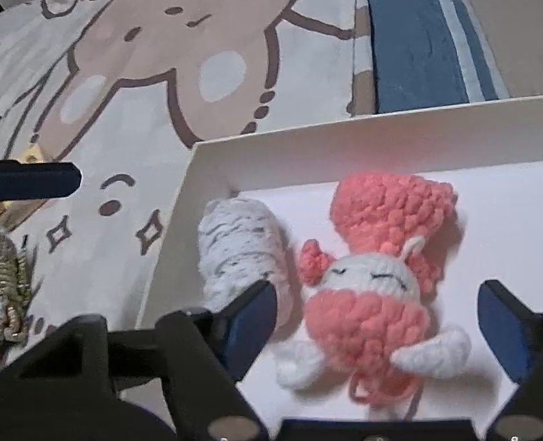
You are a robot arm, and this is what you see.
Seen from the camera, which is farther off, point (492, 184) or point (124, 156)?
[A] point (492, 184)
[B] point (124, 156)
B
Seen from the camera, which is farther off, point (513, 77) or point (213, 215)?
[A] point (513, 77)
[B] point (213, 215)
A
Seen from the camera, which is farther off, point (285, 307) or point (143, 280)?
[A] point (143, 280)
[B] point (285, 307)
A
